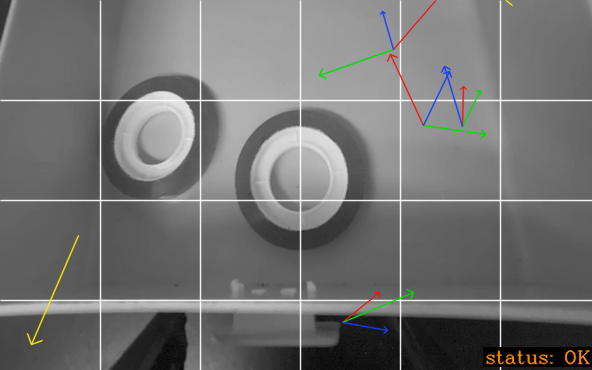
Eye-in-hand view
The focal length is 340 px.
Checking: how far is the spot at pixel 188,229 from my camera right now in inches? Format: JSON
{"value_in": 5.8}
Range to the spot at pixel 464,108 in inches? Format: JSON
{"value_in": 5.7}
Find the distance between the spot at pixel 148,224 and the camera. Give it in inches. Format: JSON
{"value_in": 5.9}
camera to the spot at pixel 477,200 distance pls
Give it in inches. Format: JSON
{"value_in": 5.5}
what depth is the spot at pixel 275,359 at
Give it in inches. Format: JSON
{"value_in": 5.5}
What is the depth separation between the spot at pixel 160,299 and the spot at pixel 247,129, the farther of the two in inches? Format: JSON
{"value_in": 2.4}
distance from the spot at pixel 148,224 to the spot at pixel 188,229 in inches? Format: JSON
{"value_in": 0.7}
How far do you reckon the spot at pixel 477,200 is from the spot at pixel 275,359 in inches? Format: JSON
{"value_in": 3.9}
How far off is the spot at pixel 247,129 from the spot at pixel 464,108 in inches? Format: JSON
{"value_in": 3.7}
